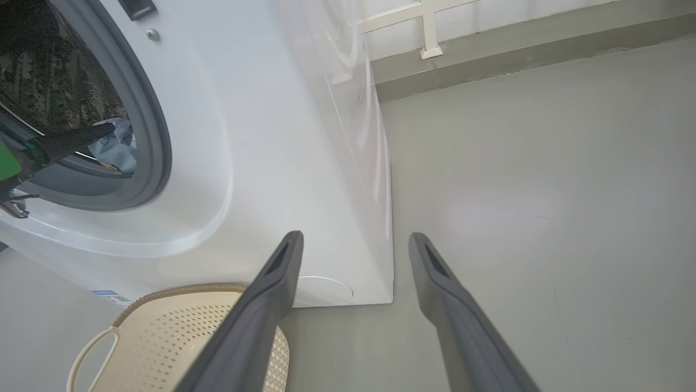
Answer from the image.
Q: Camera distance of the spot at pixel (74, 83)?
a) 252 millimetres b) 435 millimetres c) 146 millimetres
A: b
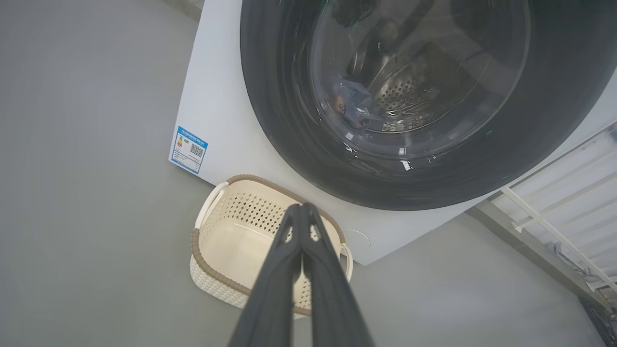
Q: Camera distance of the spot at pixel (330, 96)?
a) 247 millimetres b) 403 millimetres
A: b
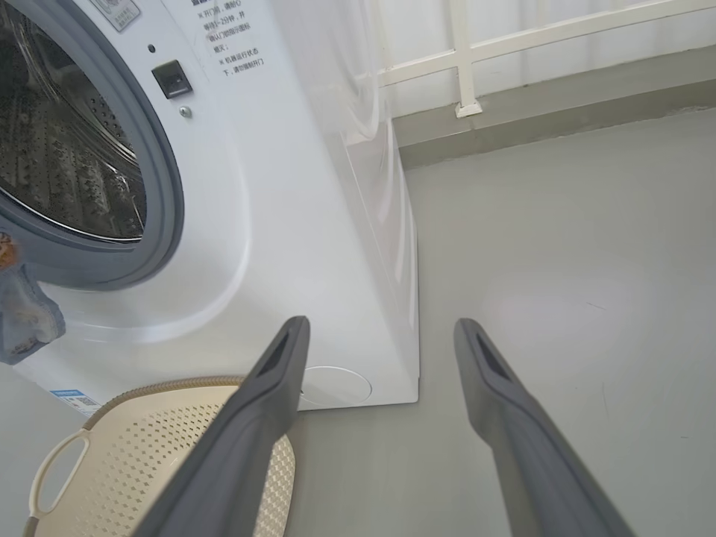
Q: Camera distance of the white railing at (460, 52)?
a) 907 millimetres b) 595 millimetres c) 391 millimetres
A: a
